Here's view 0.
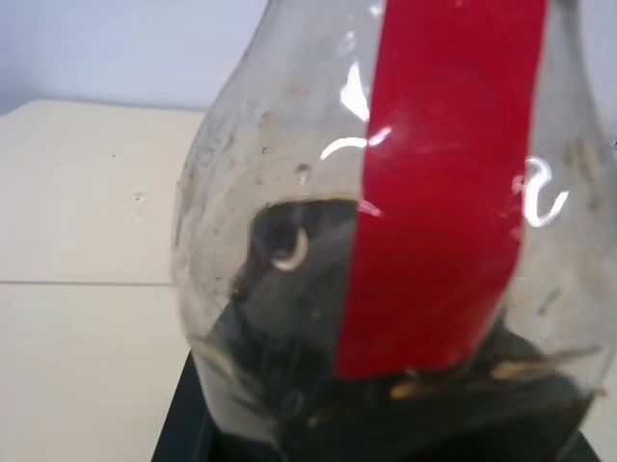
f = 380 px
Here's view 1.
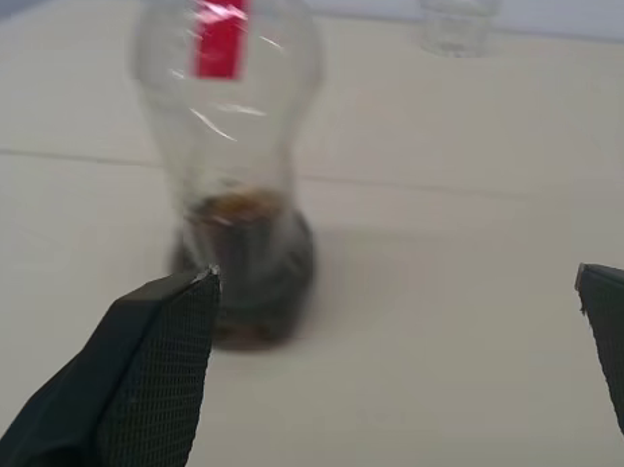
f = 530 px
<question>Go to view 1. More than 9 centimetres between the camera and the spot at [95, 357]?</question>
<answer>no</answer>
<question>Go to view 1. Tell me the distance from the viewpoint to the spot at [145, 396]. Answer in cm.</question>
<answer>7.0 centimetres</answer>
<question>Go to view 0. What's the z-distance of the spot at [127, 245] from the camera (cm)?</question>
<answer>26.7 centimetres</answer>
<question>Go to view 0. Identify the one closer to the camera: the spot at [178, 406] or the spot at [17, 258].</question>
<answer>the spot at [178, 406]</answer>
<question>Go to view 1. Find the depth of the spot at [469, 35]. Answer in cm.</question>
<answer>53.4 centimetres</answer>
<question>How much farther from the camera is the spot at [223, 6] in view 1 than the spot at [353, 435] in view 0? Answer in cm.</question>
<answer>9.1 centimetres</answer>
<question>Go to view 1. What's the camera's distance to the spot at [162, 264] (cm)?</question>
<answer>24.9 centimetres</answer>
